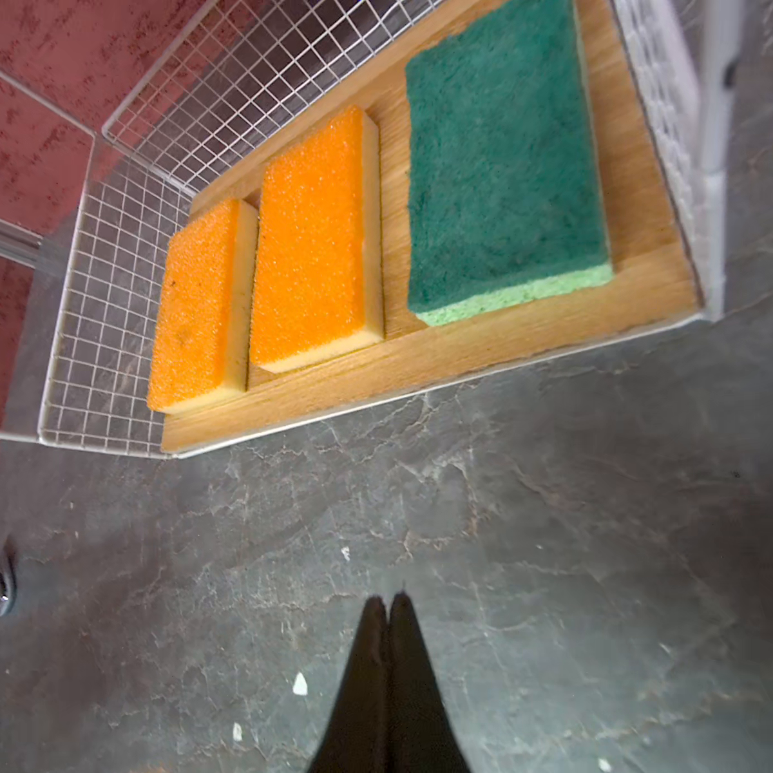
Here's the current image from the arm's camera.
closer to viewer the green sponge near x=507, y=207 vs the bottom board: the green sponge
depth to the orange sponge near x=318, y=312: 20.0 cm
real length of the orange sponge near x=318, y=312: 11.9 cm
